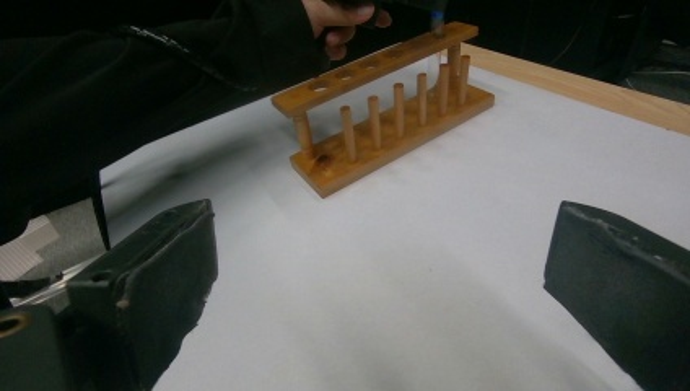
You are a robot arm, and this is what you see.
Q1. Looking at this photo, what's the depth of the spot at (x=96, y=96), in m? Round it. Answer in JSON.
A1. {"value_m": 0.27}

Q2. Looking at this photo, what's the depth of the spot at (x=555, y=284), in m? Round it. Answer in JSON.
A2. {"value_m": 0.09}

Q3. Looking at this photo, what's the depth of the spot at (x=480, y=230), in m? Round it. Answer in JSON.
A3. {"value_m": 0.29}

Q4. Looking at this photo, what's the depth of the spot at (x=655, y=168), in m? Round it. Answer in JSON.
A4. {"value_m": 0.31}

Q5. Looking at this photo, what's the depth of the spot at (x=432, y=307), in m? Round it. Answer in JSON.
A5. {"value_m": 0.24}

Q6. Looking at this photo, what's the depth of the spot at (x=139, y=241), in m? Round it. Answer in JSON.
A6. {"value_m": 0.07}

